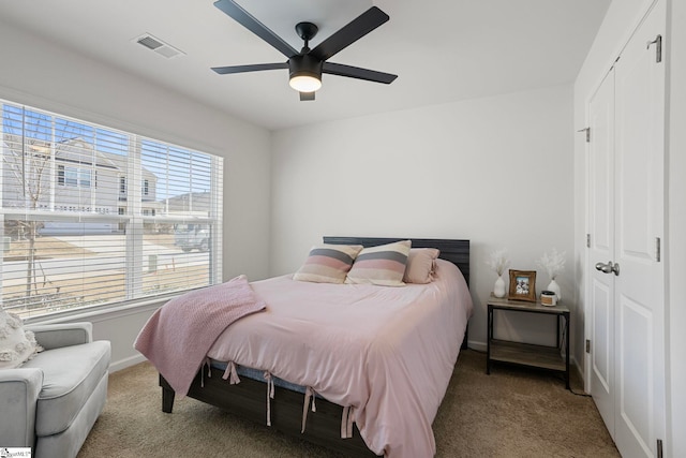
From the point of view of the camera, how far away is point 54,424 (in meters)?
1.46

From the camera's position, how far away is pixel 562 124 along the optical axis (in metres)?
2.94

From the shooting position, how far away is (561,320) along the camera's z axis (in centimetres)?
293

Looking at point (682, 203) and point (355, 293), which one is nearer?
point (682, 203)

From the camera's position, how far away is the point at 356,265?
2922 mm

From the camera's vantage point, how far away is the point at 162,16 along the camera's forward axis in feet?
6.73

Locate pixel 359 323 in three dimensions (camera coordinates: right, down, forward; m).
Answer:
(0.08, 0.46, 1.60)

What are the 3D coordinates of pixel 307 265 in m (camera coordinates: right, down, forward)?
(-0.33, 0.34, 3.03)

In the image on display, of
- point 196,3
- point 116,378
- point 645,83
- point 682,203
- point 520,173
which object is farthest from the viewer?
point 520,173

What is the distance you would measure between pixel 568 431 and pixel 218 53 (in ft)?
11.3

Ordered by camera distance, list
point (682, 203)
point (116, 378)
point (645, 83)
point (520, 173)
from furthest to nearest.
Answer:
1. point (520, 173)
2. point (116, 378)
3. point (645, 83)
4. point (682, 203)

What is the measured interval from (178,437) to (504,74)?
3.52m

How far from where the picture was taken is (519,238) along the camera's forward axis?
309 centimetres

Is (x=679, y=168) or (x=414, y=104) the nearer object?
(x=679, y=168)

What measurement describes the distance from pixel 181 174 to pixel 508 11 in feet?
10.1

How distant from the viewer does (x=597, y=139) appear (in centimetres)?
217

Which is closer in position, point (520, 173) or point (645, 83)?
point (645, 83)

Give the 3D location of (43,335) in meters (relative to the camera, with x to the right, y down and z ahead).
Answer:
(-1.78, 0.63, 1.94)

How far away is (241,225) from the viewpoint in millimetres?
3984

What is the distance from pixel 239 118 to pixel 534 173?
3.24 metres

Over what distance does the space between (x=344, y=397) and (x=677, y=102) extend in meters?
1.69

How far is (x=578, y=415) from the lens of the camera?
207cm

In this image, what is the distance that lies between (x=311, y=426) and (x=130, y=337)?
7.03ft
